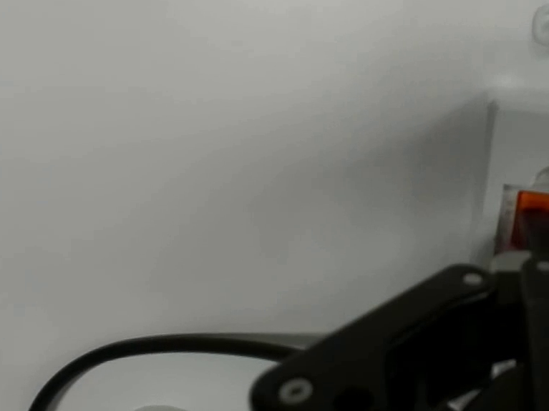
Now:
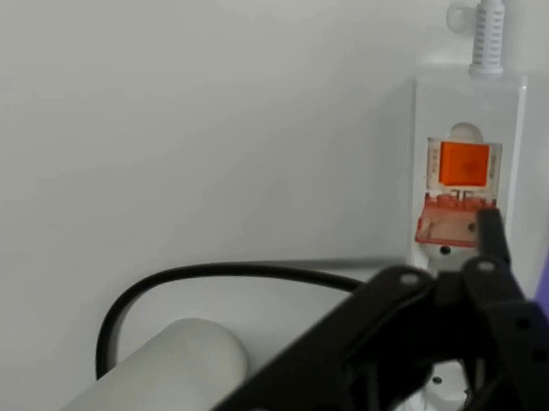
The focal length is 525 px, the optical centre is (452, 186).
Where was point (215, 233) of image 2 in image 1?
[193, 296]
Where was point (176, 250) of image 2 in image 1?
[139, 316]
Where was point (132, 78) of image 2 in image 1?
[98, 87]
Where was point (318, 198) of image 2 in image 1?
[336, 256]
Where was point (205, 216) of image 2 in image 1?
[182, 274]
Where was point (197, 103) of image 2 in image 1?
[184, 124]
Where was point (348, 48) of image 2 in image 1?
[396, 60]
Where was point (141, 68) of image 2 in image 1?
[110, 74]
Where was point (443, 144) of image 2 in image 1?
[521, 194]
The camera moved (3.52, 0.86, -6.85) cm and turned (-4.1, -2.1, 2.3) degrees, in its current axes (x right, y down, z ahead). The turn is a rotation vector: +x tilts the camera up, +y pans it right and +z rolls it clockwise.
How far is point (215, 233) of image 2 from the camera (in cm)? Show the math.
Same point in image 1: (193, 296)
Lens distortion: small
Without the rotation = (193, 296) rotated by (4.1, 2.1, -2.3) degrees = (223, 265)
Shift in y = 265 - 233 = 32 px
Pixels from centre = 265 - 186 = 79 px
Depth = (focal length * move down - pixels from centre * move ahead) / shift = (525 * 0.86 - 79 * (-6.85)) / 32 = (451.5 - (-541.15)) / 32 = 992.65 / 32 = 31.0 cm
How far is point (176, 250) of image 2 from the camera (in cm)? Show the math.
Same point in image 1: (139, 316)
Lens distortion: small
Without the rotation = (139, 316) rotated by (4.1, 2.1, -2.3) degrees = (174, 286)
Shift in y = 286 - 250 = 36 px
Pixels from centre = 286 - 186 = 100 px
Depth = (focal length * move down - pixels from centre * move ahead) / shift = (525 * 0.86 - 100 * (-6.85)) / 36 = (451.5 - (-685)) / 36 = 1136.5 / 36 = 31.6 cm
